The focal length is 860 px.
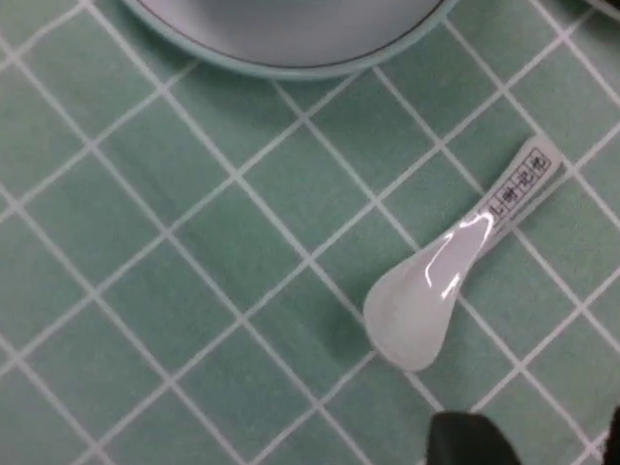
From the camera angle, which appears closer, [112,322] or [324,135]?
[112,322]

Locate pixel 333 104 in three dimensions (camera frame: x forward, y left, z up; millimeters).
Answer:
(377, -10, 56)

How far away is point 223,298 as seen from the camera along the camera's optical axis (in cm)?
35.5

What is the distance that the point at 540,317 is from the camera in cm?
38.9

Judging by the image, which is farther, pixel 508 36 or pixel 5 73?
pixel 508 36

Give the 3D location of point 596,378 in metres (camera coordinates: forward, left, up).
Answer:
(0.391, -0.125, -0.065)

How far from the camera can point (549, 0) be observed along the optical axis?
0.408 meters

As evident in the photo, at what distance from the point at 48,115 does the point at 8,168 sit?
0.090 feet

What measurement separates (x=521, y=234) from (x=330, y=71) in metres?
0.114

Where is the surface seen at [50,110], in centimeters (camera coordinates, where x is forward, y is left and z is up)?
(34.7, 10.6, 5.0)

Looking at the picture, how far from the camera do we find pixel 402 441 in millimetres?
366

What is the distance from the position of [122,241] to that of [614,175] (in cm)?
22.4

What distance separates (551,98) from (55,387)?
251 mm

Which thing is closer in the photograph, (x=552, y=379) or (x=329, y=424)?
(x=329, y=424)

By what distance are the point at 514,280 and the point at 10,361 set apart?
217mm

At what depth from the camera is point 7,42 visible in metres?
0.347

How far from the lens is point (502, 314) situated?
0.385m

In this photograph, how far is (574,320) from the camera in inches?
15.45

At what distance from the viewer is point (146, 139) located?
13.98 inches

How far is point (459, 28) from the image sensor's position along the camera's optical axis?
396mm

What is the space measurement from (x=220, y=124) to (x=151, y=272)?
0.228ft
